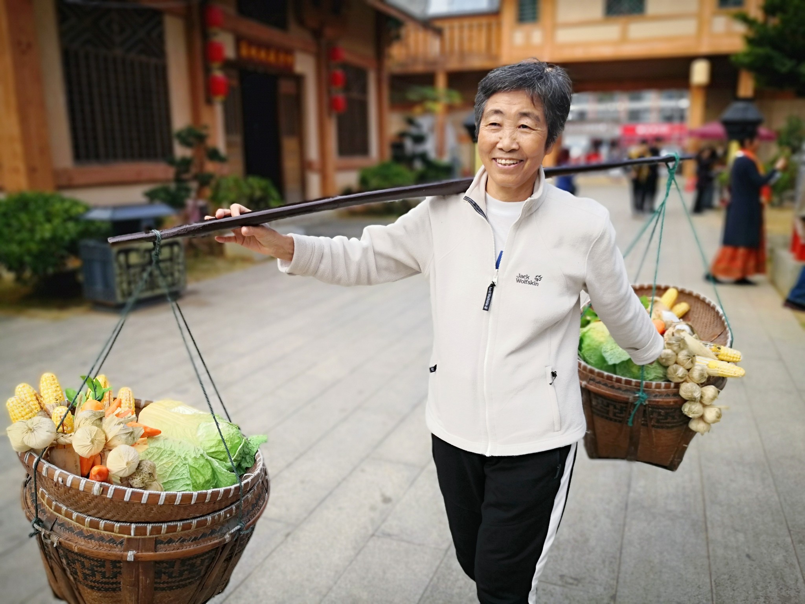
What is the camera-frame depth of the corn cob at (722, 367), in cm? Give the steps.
Opposite edges: (695, 363), (745, 373)
Real span parallel to the image plane: about 17.8 cm
Span in pixels = sqrt((745 - 695)^2 + (373 - 363)^2) = 51 px
Focal length: about 650 px
Depth = focal length * real span / span in pixels = 650 * 17.8 / 51 = 226.9 cm
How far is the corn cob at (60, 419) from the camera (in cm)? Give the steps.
Opposite edges: (63, 405), (63, 432)
Real span parallel to the image plane: about 7.4 cm
Span in pixels = 432 - 405 = 27 px
Depth = focal length * real span / span in pixels = 650 * 7.4 / 27 = 178.1 cm
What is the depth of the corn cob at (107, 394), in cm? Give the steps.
Opposite edges: (101, 373), (108, 407)
Real span parallel to the image plane: about 10.5 cm
Span in pixels = sqrt((108 - 101)^2 + (407 - 373)^2) = 35 px
Depth = focal length * real span / span in pixels = 650 * 10.5 / 35 = 195.0 cm
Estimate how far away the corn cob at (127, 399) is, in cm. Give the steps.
Opposite edges: (126, 386), (133, 412)
Real span parallel to the image plane: about 7.9 cm
Span in pixels = sqrt((133 - 126)^2 + (412 - 386)^2) = 27 px
Depth = focal length * real span / span in pixels = 650 * 7.9 / 27 = 190.2 cm
